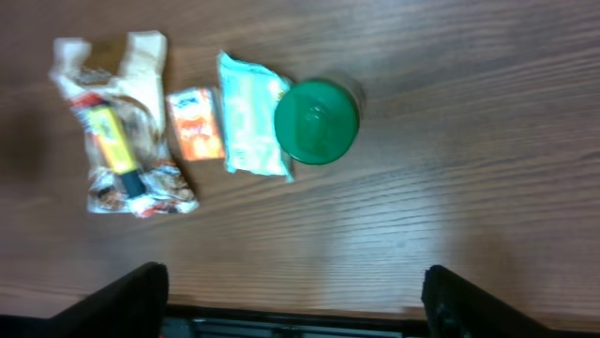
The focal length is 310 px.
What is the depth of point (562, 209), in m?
0.282
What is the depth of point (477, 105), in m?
0.270
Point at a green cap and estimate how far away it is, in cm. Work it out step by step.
Position in the image: (317, 107)
Opposite edges: (274, 122), (358, 122)
Size in the image = 358 − 274 = 84 px
Real size ≈ 6.5 cm
Distance from the camera = focal length × real size ÷ size in the image = 310 × 6.5 ÷ 84 = 24.0 cm
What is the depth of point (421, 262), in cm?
34.0
